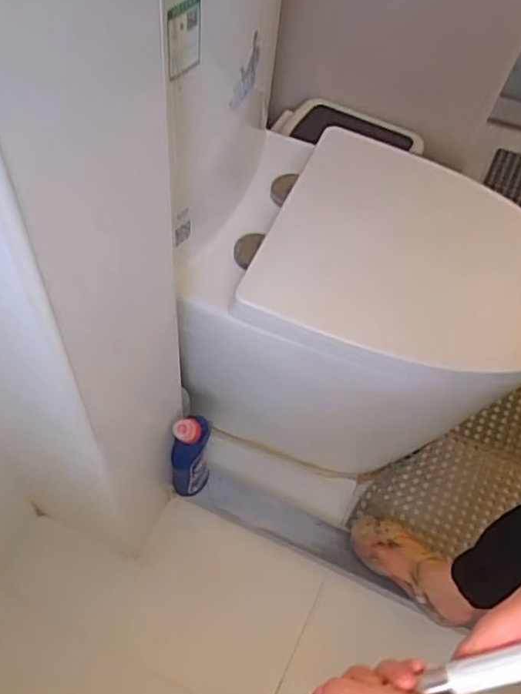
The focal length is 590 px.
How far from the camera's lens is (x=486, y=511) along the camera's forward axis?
3.840 ft

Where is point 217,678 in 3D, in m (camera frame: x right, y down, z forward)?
(-0.075, 0.602, 0.980)

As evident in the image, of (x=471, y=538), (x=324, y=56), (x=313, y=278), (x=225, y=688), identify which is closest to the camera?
(x=313, y=278)

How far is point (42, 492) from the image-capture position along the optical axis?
0.99 m

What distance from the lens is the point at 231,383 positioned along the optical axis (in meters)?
1.05

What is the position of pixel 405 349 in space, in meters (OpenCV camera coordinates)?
(0.191, 0.010, 0.832)

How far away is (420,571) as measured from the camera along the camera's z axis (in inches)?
37.60

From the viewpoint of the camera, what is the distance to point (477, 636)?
0.37 metres

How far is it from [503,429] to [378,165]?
2.058 ft

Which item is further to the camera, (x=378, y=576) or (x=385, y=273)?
(x=378, y=576)

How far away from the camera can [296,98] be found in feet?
4.96

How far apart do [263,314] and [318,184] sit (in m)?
0.24

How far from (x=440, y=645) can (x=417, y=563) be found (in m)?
0.17

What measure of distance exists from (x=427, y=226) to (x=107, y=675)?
3.001 feet

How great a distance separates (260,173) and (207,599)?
74.7 centimetres

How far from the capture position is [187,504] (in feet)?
3.53

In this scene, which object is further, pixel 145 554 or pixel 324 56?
pixel 324 56

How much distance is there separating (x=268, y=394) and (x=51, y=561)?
20.09 inches

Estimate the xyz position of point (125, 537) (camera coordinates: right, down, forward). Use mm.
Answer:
(-257, 362, 1052)

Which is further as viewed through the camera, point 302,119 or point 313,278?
point 302,119

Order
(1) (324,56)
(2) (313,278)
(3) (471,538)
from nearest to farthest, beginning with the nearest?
(2) (313,278) → (3) (471,538) → (1) (324,56)

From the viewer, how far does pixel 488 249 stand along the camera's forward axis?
0.91 metres

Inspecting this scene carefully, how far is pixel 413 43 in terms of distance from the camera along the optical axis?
4.345 ft
